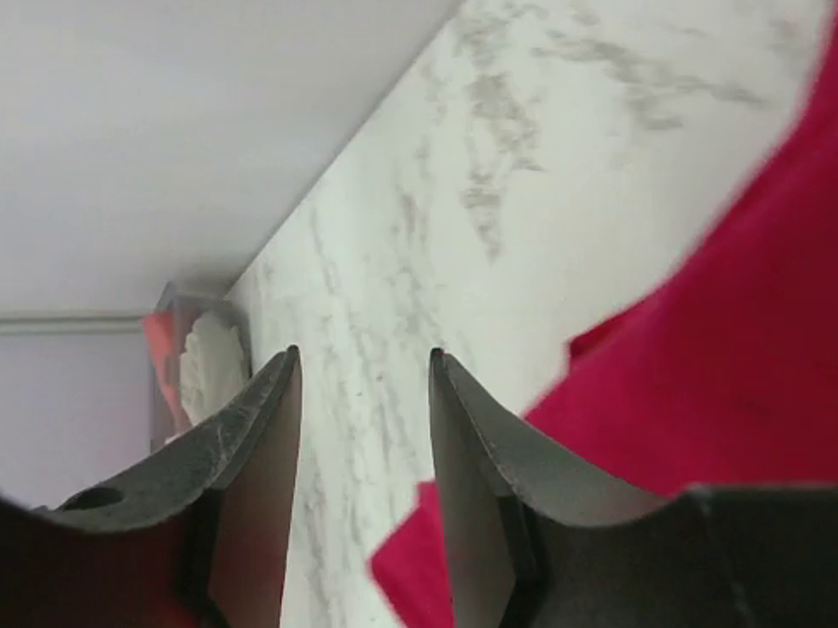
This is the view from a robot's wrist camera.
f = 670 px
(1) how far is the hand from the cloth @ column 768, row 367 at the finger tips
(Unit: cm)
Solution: 9.9
